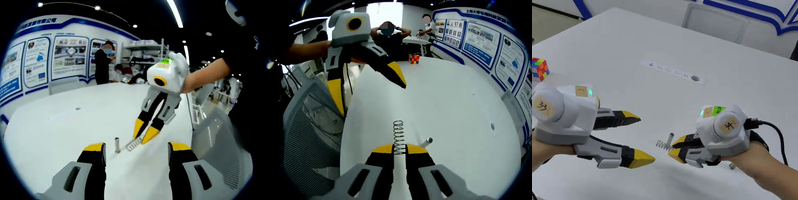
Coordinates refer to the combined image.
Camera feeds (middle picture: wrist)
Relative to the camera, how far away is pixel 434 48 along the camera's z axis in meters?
3.337

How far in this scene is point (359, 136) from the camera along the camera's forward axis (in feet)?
0.663

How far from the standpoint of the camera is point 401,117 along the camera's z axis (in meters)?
0.251

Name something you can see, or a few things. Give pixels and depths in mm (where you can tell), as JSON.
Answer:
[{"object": "spring", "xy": [398, 136]}, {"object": "pin", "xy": [426, 142], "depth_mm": 155}]

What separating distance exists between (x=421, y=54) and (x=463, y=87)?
1.861 metres

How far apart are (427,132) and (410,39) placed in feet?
6.806

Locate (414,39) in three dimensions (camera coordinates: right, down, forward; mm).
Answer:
(361, -1575, 1736)

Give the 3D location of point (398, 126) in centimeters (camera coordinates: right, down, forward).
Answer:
(-0.6, 6.3, 23.2)

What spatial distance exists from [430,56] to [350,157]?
2729 millimetres

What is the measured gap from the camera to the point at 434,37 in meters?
1.843

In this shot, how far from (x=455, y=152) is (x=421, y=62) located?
1.829 feet

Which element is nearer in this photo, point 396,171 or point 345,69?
point 396,171

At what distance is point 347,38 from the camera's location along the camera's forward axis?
101 mm

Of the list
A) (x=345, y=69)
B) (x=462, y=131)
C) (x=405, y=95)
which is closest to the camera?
(x=462, y=131)

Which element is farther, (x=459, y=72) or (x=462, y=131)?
(x=459, y=72)

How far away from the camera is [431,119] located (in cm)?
25.1

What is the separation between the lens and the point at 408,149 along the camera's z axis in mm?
95

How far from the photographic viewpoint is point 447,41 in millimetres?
2346
